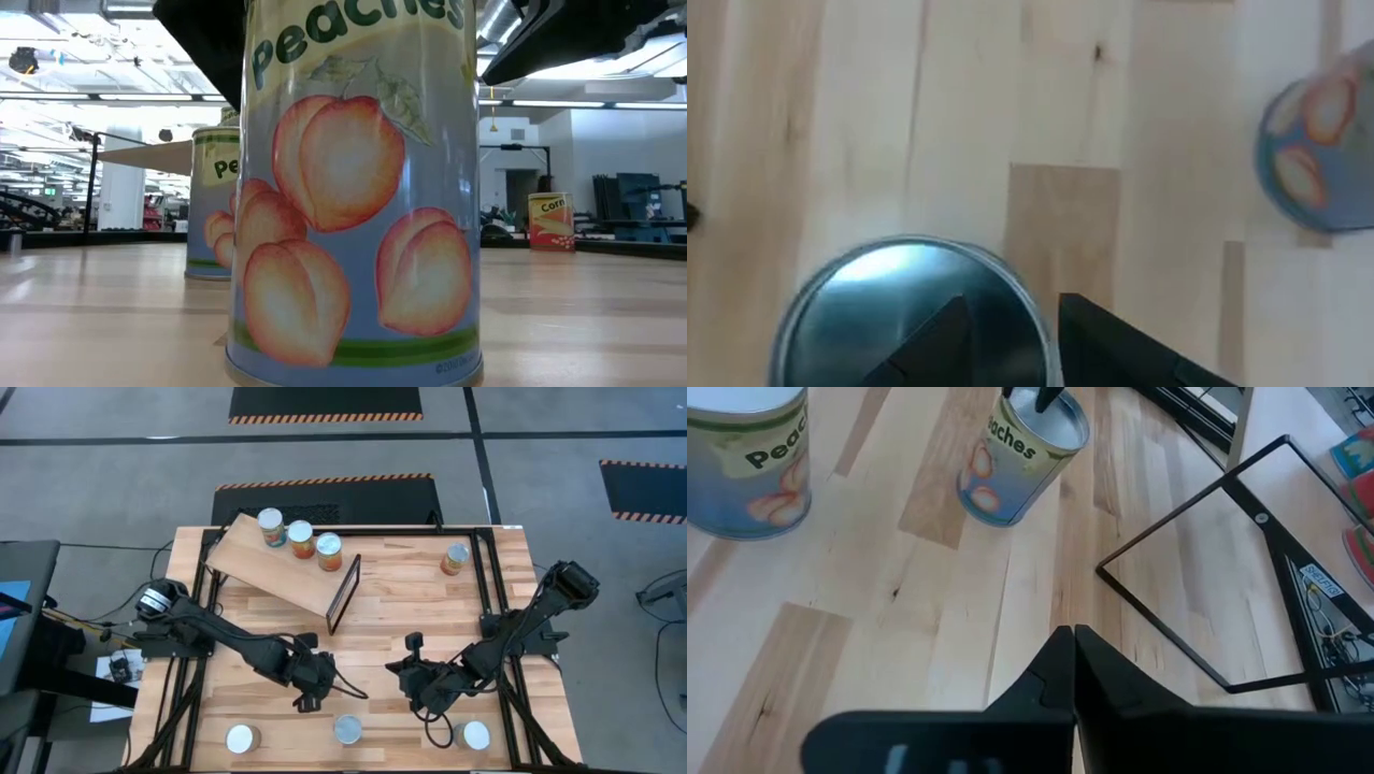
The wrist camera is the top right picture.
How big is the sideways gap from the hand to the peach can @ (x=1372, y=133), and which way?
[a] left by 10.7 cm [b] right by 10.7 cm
b
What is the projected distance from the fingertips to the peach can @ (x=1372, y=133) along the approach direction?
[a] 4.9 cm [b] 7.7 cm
a
